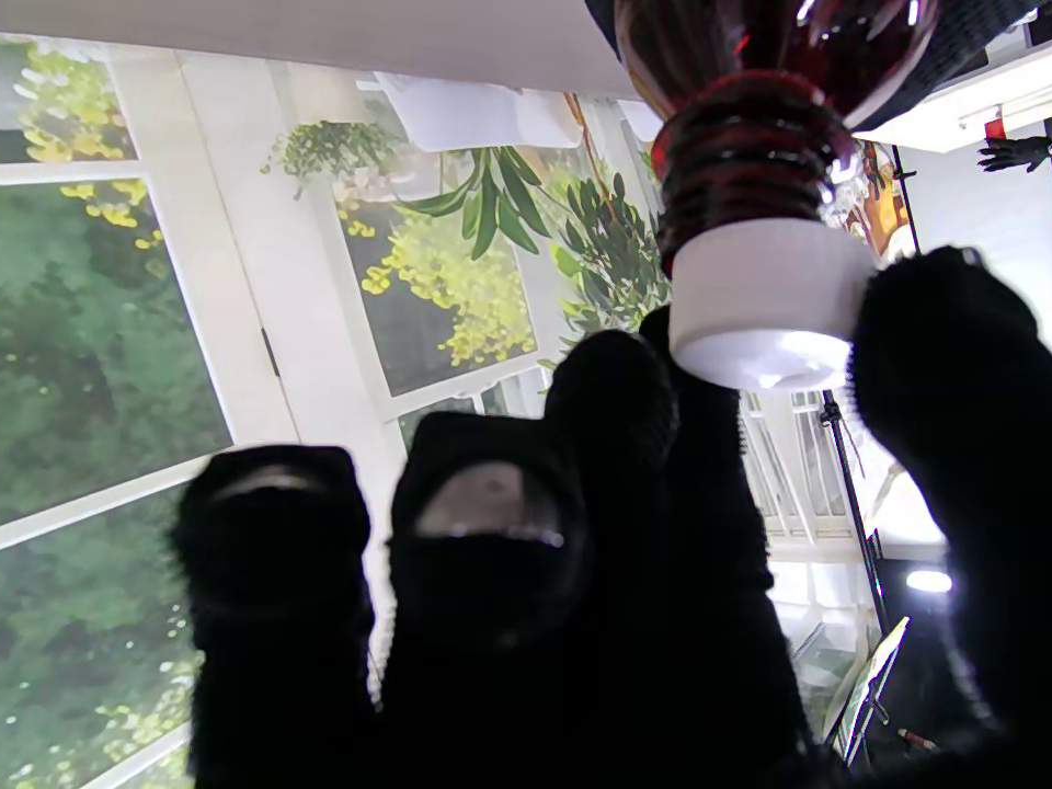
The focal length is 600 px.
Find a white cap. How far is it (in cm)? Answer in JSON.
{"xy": [768, 301], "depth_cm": 8.1}
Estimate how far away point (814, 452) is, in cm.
130.3
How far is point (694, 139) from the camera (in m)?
0.097
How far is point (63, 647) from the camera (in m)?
0.360
